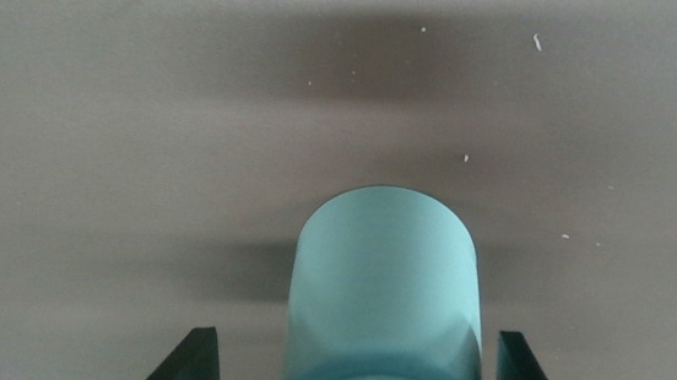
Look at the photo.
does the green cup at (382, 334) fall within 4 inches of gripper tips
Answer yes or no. yes
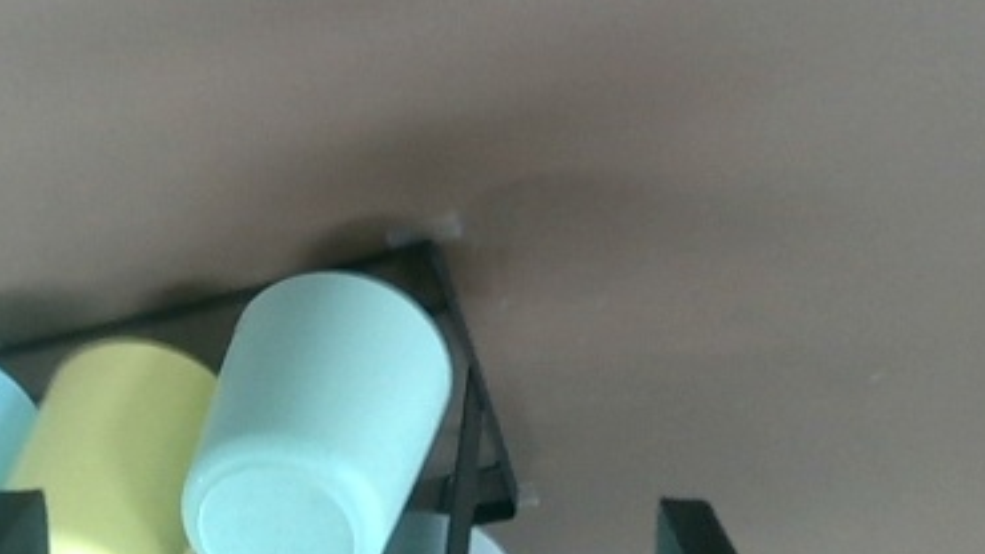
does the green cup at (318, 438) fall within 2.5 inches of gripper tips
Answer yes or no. no
